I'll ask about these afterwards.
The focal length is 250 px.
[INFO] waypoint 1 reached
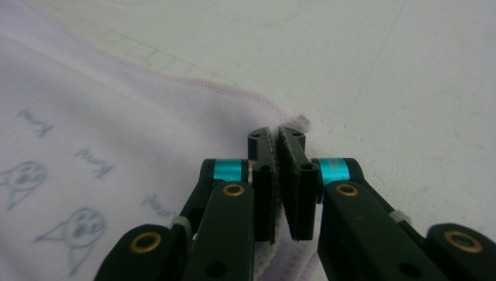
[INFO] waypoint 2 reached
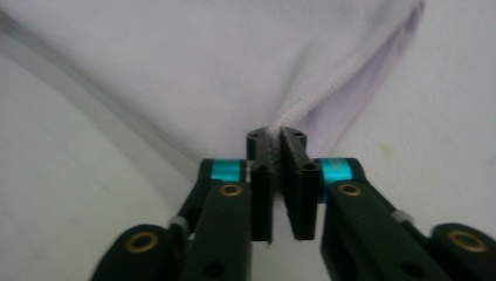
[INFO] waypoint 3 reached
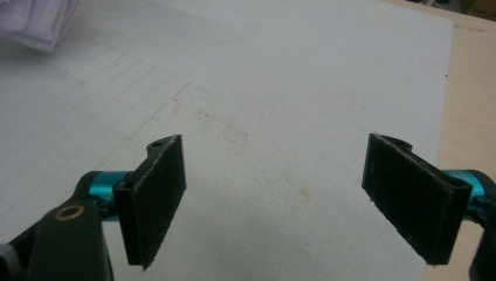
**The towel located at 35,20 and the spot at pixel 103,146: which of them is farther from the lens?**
towel located at 35,20

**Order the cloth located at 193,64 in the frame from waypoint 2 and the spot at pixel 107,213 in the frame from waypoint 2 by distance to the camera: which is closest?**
spot at pixel 107,213 in the frame from waypoint 2

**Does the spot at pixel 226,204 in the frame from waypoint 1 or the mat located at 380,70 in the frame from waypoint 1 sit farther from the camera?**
mat located at 380,70 in the frame from waypoint 1

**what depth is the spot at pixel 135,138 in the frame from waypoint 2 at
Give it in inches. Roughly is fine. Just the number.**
7

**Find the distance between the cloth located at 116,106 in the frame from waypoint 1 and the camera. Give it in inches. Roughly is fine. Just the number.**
7

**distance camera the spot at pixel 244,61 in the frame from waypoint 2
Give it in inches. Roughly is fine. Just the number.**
8

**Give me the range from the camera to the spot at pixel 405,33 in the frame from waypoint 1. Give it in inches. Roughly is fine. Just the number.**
7

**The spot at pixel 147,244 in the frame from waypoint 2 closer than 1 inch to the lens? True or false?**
false

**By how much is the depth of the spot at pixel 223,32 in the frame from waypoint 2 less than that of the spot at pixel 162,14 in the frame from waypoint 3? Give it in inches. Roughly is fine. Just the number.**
3

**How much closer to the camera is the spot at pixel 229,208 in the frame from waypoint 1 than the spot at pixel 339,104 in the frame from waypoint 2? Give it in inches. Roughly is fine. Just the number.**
4

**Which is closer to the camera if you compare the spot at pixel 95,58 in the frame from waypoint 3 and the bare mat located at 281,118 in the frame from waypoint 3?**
bare mat located at 281,118 in the frame from waypoint 3

